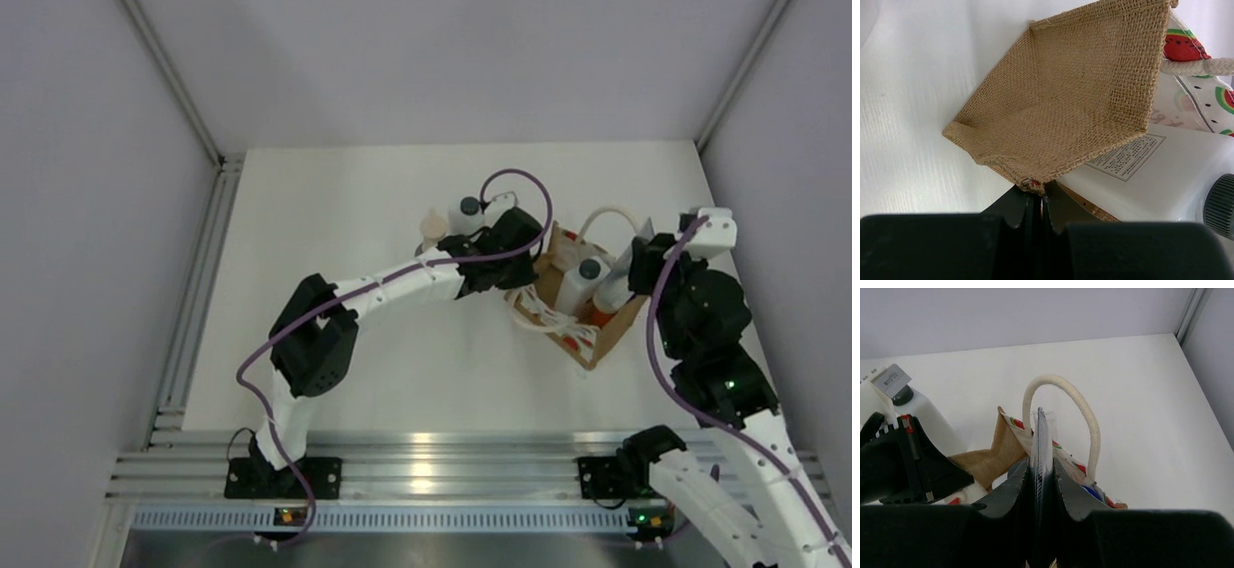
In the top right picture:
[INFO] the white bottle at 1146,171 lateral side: Right.
